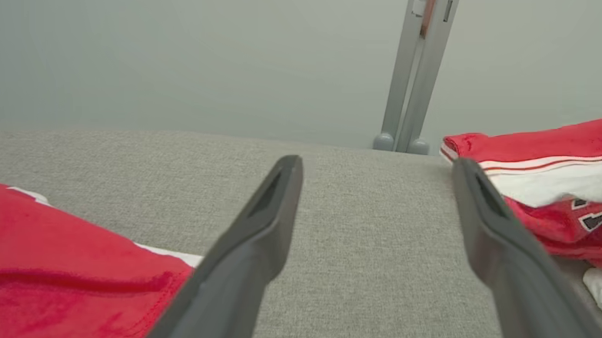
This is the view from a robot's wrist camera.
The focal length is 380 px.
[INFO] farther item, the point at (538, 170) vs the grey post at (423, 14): The grey post at (423, 14).
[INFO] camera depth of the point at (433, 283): 24.3 cm.
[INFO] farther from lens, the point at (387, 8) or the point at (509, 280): The point at (387, 8).
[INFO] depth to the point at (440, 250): 26.8 cm.
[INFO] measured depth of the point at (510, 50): 60.5 cm.
